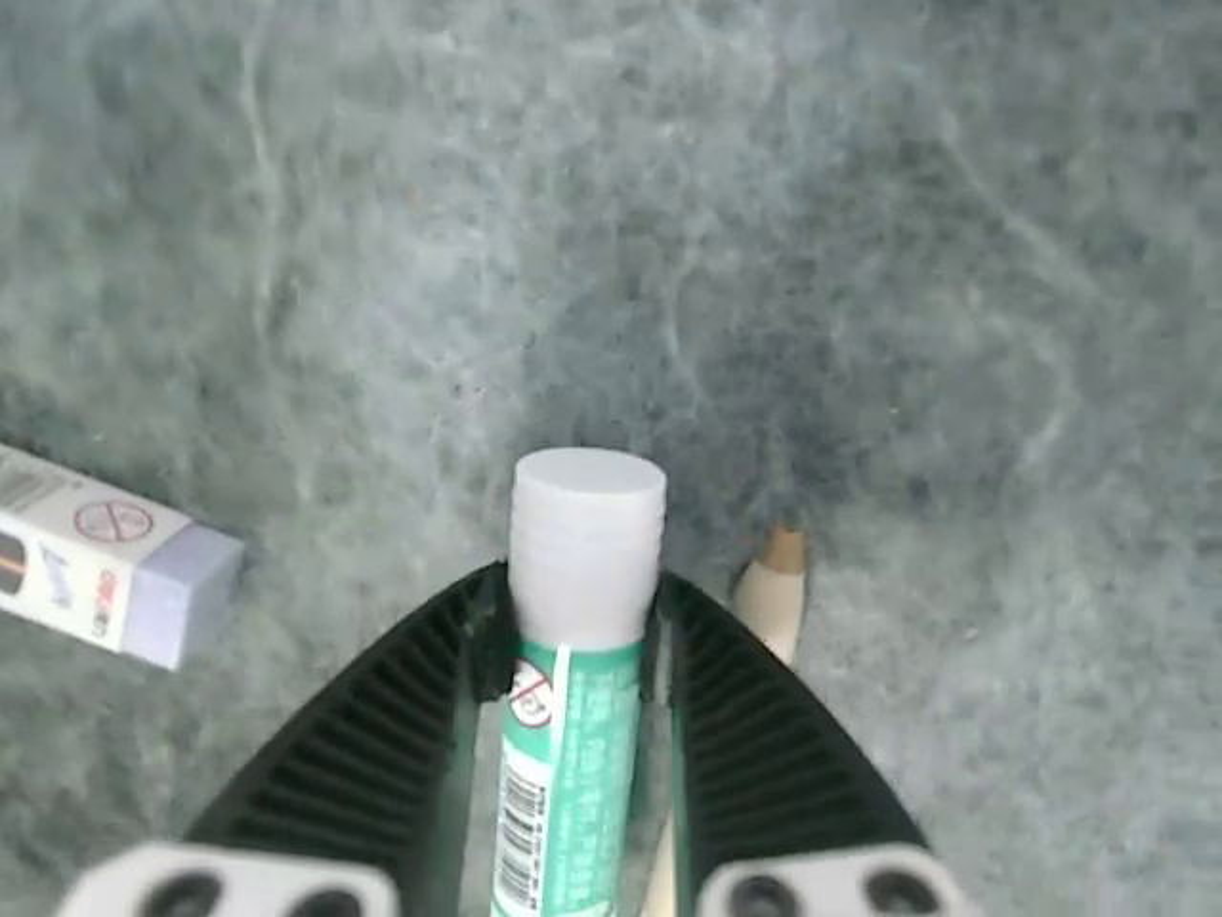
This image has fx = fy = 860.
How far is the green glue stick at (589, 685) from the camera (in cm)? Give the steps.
Actual size: about 1.7 cm
Edges: (514, 680), (638, 689)
Size in pixels = sqrt((638 - 514)^2 + (689 - 680)^2) = 124 px
Depth = focal length * actual size / size in pixels = 860 * 1.7 / 124 = 11.8 cm
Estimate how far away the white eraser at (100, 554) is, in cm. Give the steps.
Actual size: about 2.2 cm
Edges: (70, 634), (125, 492)
Size in pixels = sqrt((125 - 70)^2 + (634 - 492)^2) = 152 px
Depth = focal length * actual size / size in pixels = 860 * 2.2 / 152 = 12.4 cm
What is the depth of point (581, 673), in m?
0.115
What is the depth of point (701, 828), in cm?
8.7
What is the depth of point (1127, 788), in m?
0.135
